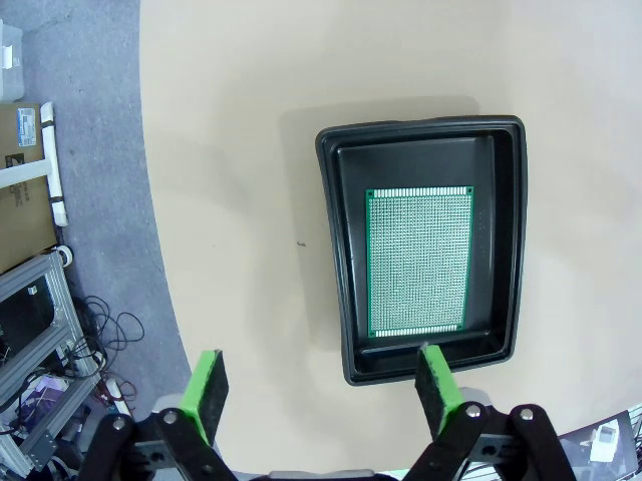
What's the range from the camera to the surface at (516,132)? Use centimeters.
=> Roughly 20.5 centimeters from the viewpoint.
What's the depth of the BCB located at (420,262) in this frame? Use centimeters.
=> Looks like 26.4 centimeters.
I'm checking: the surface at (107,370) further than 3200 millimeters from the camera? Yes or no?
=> no
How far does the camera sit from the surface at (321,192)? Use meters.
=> Roughly 0.251 meters from the viewpoint.
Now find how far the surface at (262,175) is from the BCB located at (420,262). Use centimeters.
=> roughly 13.2 centimeters
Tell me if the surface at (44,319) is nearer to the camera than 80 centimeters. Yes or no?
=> no
